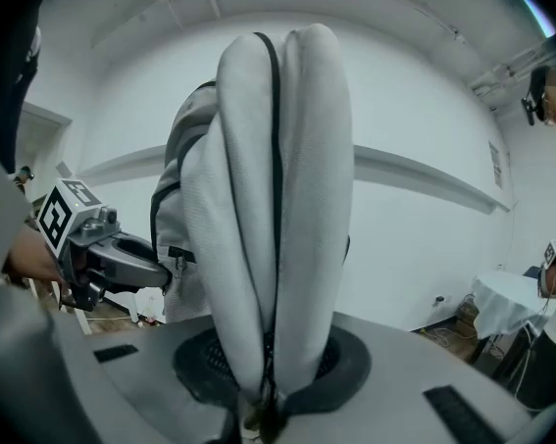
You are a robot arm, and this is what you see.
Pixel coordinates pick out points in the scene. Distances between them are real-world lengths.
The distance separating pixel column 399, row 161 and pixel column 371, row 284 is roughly 0.851 m.
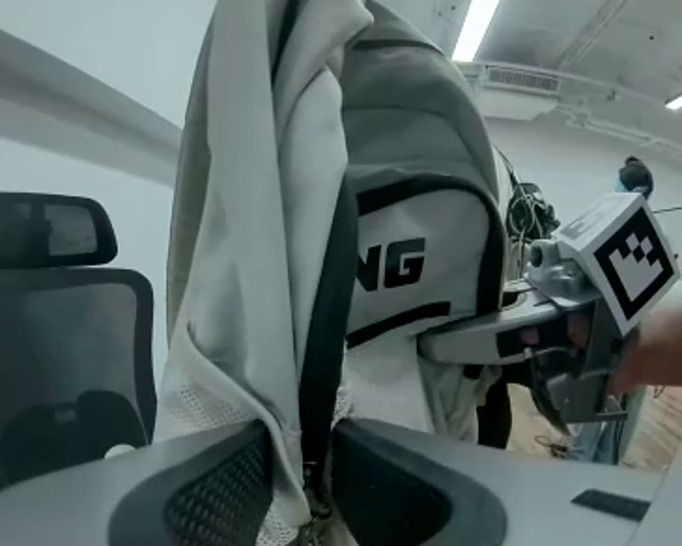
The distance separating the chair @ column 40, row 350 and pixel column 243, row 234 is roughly 0.668 m.
